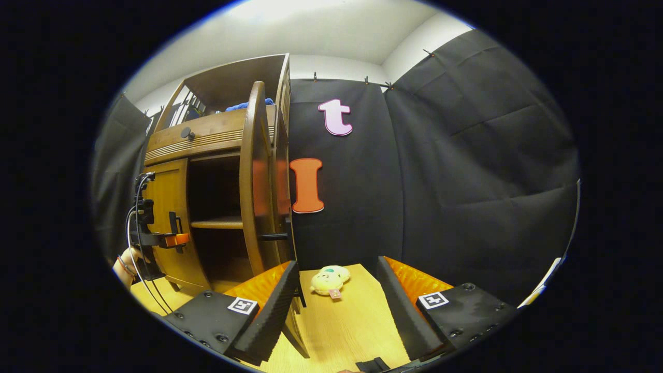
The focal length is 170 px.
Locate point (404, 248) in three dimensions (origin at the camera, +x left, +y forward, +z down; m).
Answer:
(-0.423, 0.868, 0.387)

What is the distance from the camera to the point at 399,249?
87.1 centimetres

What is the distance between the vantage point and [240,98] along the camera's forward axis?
2.317 ft

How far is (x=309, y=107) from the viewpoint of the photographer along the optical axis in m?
0.870

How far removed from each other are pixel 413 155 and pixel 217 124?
3.060 ft

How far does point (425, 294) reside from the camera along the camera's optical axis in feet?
0.232

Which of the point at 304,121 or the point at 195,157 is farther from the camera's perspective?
the point at 304,121

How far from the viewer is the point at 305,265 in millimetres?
837

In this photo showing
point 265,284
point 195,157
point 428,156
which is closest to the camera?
point 265,284

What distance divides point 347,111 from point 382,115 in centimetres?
23.7

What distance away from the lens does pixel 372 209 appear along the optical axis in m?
0.896

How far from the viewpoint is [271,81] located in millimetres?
632

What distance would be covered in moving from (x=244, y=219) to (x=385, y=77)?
101.15 inches

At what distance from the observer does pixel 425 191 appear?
76.8 centimetres

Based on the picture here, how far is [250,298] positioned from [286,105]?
797mm

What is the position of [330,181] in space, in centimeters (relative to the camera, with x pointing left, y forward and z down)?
(1.3, 87.4, -5.4)

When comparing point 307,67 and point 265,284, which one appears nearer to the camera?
point 265,284
